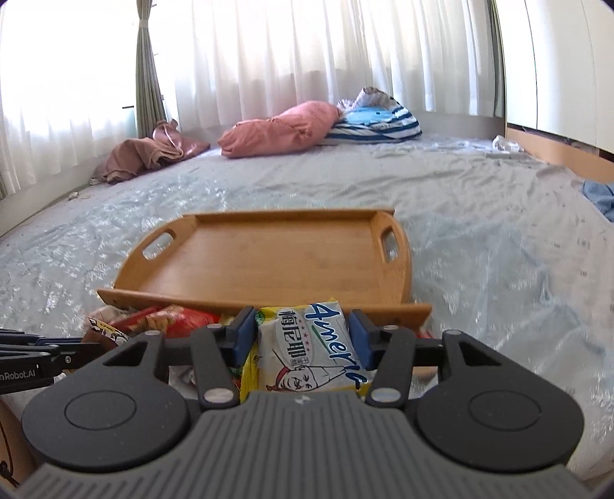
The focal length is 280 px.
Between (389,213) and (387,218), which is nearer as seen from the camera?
(387,218)

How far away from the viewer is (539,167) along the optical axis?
73.3 centimetres

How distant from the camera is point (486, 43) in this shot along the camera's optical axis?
3.837ft

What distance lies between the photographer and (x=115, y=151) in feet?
3.87

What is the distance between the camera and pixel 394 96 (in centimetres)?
148.1

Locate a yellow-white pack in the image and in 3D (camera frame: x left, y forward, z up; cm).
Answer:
[311,345], at (-0.3, 12.3, -4.5)

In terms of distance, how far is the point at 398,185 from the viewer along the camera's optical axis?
0.64 meters

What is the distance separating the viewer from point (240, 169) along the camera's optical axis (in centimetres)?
95.4

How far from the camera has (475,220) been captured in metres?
0.44

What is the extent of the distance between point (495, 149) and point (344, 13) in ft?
3.81

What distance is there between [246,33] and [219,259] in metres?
1.71

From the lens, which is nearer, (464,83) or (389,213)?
(389,213)

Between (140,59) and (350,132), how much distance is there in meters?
1.48

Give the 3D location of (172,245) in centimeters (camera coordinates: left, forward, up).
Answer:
(20.5, 41.9, 0.0)

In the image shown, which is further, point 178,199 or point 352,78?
point 352,78

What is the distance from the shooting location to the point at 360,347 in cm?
10.4

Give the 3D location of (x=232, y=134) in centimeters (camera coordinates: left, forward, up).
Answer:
(32.1, 120.7, 49.8)

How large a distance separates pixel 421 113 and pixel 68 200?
78.28 inches
